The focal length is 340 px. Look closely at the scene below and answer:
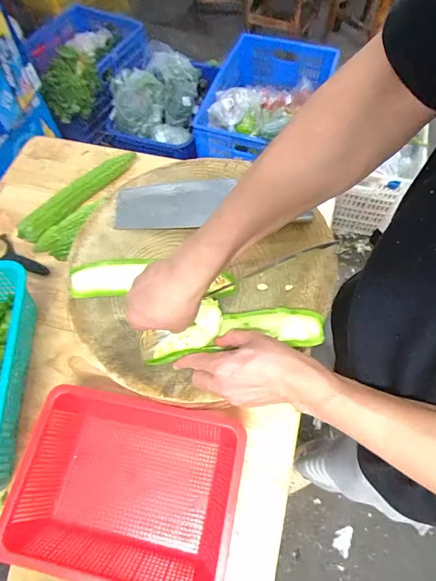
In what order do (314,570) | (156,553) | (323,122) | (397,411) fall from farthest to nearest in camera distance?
(314,570)
(156,553)
(397,411)
(323,122)

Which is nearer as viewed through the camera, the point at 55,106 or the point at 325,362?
the point at 325,362

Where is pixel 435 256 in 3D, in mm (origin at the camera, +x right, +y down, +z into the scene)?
(177, -28, 276)

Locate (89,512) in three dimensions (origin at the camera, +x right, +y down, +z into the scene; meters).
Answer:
(-0.195, 0.340, 0.517)

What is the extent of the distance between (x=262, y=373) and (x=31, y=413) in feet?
1.450

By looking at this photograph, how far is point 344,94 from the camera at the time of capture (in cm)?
24.8

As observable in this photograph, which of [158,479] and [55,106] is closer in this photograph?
[158,479]

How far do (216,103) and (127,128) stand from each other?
0.426m

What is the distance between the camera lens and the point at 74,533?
50.3 centimetres

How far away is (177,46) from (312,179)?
7.814 ft

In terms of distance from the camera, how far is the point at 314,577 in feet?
3.569

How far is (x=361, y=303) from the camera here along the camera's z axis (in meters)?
0.352

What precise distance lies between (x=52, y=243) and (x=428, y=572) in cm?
145.6

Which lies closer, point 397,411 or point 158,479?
point 397,411

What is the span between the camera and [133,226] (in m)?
0.562

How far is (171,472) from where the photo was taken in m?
0.539

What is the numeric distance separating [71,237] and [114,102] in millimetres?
1237

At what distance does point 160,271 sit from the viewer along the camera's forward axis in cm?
34.3

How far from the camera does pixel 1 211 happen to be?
77.1 cm

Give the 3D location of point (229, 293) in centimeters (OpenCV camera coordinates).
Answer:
(1.7, 0.5, 50.1)

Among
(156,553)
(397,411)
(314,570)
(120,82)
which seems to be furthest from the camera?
(120,82)

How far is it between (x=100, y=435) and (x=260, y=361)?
13.49 inches

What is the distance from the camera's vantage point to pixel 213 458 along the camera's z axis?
0.545 metres
